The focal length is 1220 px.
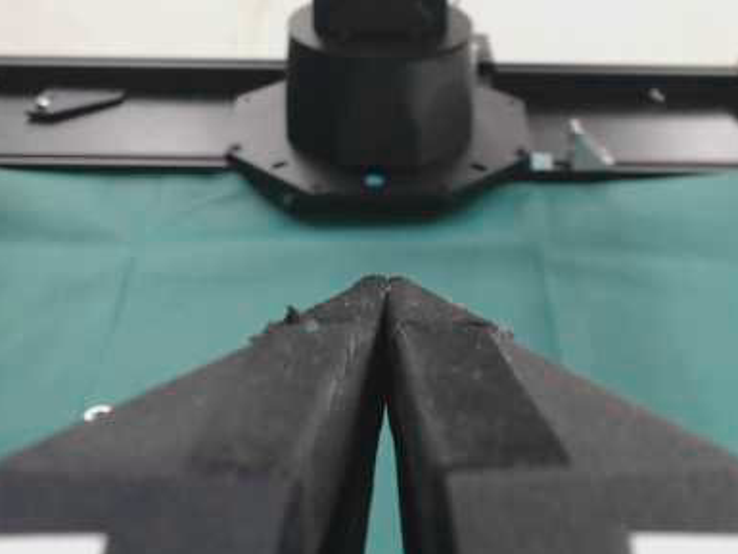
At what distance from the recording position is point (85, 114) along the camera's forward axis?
76.4cm

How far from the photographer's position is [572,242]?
0.66m

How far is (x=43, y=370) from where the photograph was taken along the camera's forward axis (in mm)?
550

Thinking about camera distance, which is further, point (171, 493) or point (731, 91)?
point (731, 91)

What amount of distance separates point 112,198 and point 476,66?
248mm

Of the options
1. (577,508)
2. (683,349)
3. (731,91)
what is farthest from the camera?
(731,91)

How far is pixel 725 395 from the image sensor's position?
1.839 feet

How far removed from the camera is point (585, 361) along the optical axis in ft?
1.87

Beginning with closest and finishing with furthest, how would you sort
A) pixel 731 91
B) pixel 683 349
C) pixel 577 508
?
pixel 577 508, pixel 683 349, pixel 731 91

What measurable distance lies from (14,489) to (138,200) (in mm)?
623

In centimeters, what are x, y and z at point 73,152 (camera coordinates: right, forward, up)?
(-17.3, 71.3, 7.3)

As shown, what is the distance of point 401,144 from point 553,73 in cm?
20.6

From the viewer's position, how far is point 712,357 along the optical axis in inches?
22.89

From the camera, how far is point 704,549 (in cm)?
5.8

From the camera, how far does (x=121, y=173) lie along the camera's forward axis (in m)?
0.70

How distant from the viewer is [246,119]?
73.3cm

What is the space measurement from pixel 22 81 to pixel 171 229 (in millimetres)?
213

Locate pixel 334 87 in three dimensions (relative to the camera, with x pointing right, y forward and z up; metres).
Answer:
(-0.019, 0.664, 0.103)

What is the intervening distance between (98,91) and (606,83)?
34.3 cm

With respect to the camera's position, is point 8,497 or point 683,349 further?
point 683,349

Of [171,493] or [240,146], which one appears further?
[240,146]

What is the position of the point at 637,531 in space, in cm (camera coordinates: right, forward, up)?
(1.3, 5.9, -1.2)

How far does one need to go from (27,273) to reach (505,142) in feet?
0.93
